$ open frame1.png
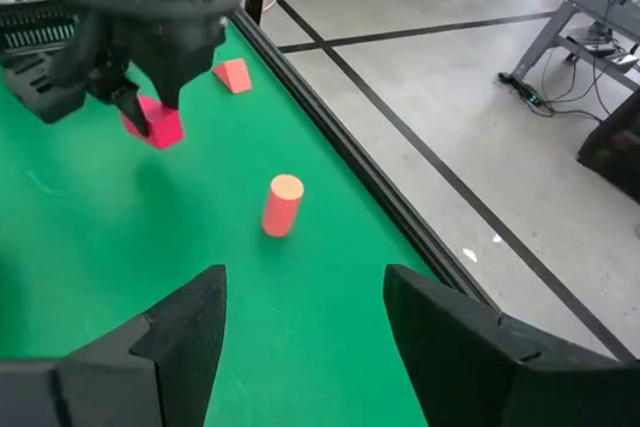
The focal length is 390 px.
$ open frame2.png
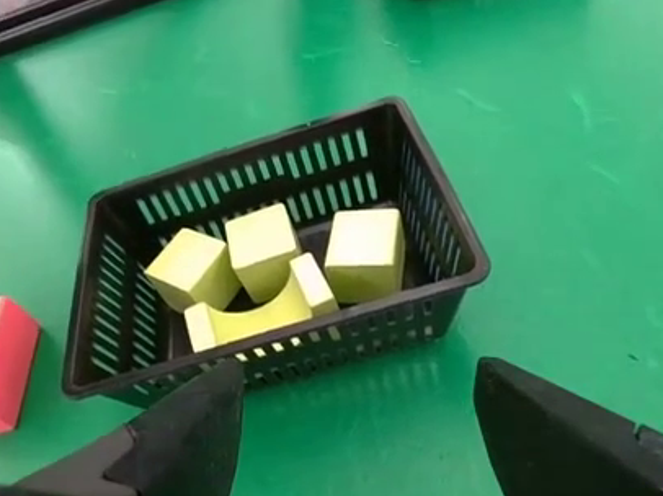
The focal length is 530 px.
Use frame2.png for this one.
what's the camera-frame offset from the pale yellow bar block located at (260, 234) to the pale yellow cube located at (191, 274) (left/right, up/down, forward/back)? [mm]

left 28 millimetres; down 18 millimetres; back 9 millimetres

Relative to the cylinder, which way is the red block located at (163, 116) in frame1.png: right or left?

left

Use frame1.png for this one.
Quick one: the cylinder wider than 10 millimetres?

yes

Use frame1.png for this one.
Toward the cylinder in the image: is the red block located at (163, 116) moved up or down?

down

